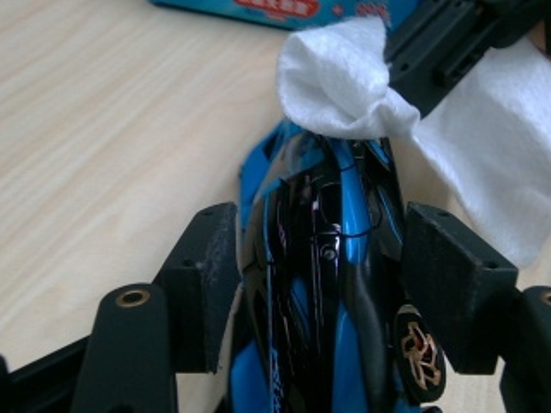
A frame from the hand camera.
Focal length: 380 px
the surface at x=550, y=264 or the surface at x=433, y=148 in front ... surface at x=433, y=148
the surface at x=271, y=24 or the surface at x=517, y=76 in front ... surface at x=517, y=76
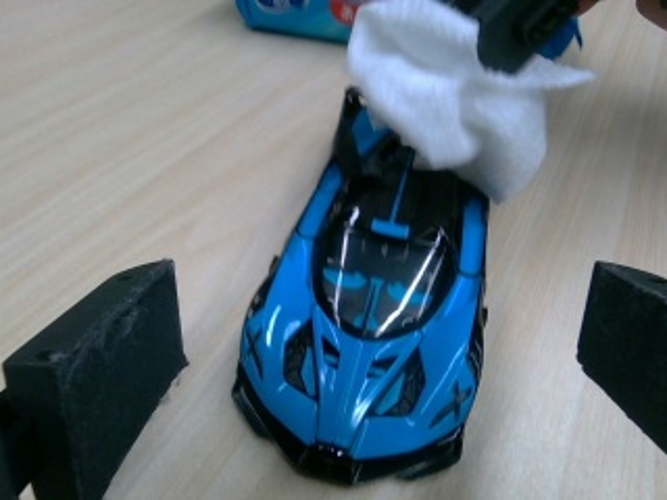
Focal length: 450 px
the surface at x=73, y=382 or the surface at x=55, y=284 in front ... surface at x=73, y=382
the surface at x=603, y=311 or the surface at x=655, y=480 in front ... surface at x=603, y=311
